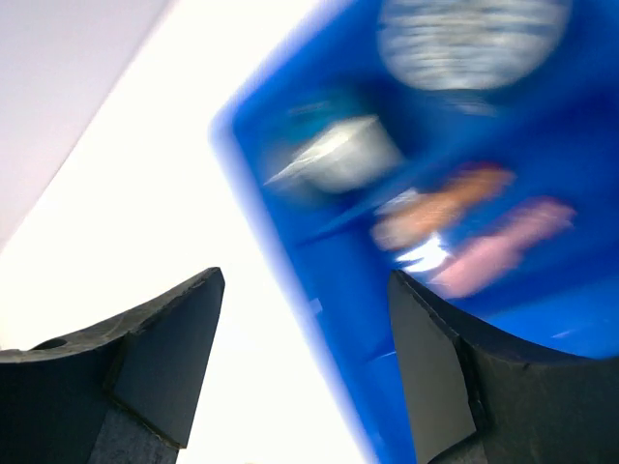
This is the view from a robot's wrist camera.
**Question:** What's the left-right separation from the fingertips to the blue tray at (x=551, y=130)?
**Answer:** right: 13.8 centimetres

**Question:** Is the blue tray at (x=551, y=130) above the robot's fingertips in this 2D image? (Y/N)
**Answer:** Y

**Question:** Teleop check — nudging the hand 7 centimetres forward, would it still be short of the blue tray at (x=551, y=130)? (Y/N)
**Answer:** Y

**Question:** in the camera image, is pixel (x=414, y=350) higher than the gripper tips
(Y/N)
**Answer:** N

